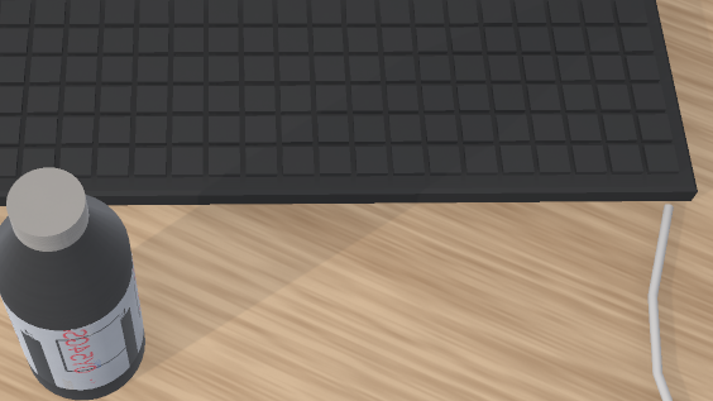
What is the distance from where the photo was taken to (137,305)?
0.538 meters

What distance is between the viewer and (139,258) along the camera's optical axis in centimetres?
60.9

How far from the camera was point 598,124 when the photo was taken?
652 mm

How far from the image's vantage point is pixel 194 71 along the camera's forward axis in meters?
0.645

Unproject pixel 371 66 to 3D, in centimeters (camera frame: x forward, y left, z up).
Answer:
(65.7, -0.8, 7.2)

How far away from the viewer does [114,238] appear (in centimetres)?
49.0

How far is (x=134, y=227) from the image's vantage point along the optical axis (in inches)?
24.30

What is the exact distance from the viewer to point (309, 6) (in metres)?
0.676

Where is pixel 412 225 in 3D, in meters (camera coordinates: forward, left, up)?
(0.632, -0.029, -0.013)

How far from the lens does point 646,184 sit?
0.641 metres

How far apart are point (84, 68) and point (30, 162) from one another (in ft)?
0.205

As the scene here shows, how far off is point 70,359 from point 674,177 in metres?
0.324

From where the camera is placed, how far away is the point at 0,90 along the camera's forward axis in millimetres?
629

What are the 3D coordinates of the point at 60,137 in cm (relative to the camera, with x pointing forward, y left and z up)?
(62.2, 15.4, 3.3)

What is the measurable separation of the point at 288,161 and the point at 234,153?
28mm
